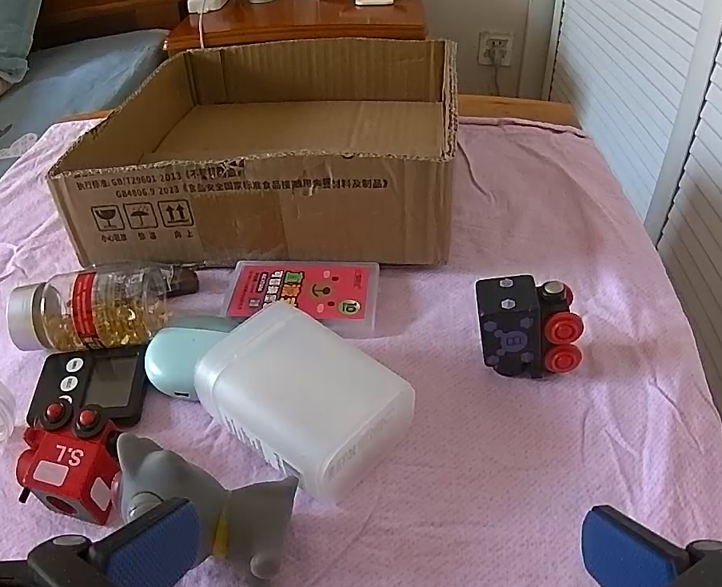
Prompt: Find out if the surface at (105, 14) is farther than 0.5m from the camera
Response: yes

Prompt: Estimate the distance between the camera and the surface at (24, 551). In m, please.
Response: 0.231m

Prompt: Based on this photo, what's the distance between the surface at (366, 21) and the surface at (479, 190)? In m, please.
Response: 0.706m

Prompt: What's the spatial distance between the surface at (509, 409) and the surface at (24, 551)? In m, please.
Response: 0.250m

